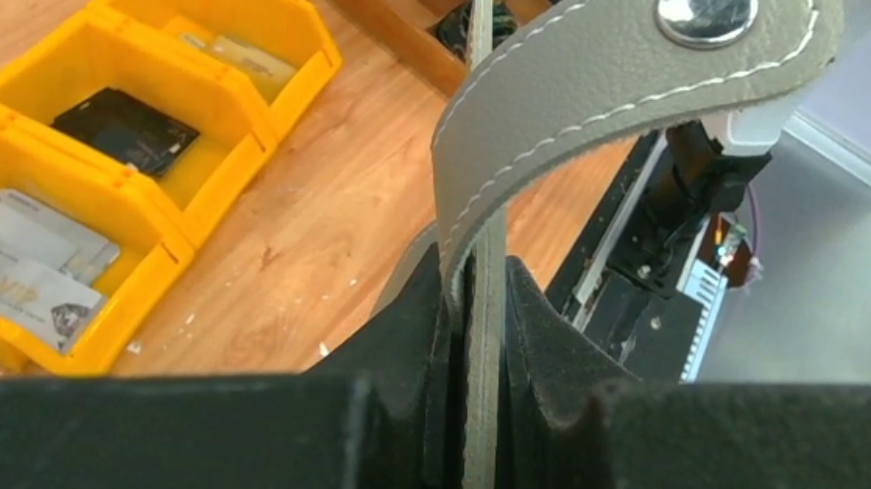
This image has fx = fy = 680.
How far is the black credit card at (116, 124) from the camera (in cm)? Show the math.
Actual size ≈ 9.5 cm
Endpoints: (77, 104), (180, 157)
Size in pixels = √((180 - 77)² + (157 - 104)²) = 116 px
Depth = focal length × actual size / size in pixels = 680 × 9.5 / 116 = 55.7 cm
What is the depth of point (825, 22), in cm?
6.4
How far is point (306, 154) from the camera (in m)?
0.61
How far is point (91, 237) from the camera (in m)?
0.49
